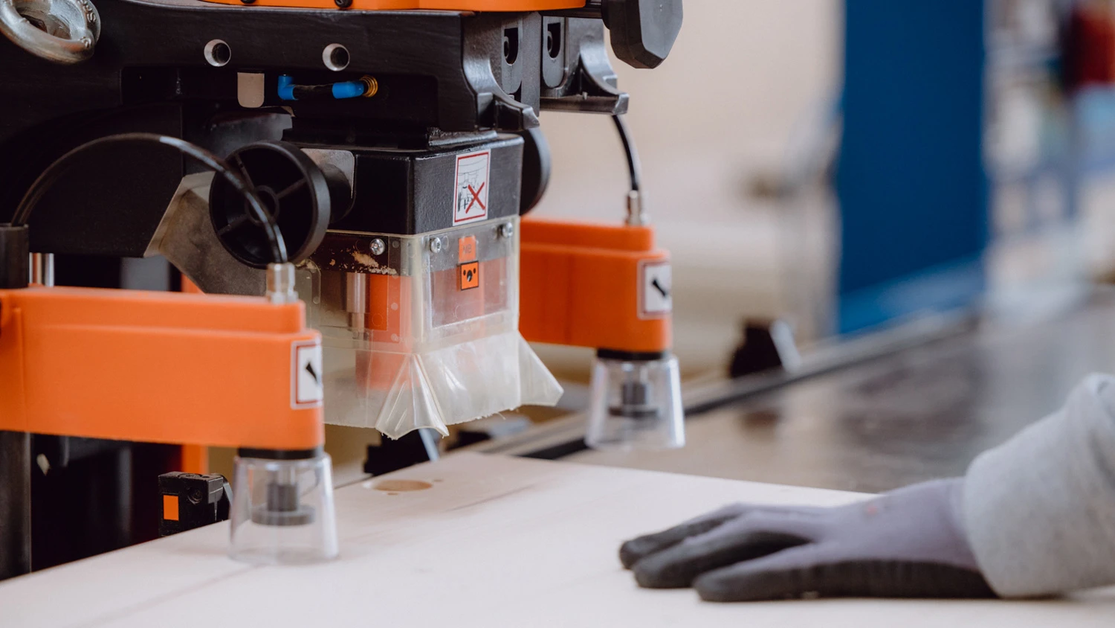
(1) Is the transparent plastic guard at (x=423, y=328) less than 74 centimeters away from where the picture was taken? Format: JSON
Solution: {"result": false}
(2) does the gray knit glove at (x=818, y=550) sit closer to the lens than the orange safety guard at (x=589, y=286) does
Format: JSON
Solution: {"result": true}
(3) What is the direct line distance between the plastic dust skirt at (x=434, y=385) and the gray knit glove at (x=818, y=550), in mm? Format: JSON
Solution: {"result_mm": 250}
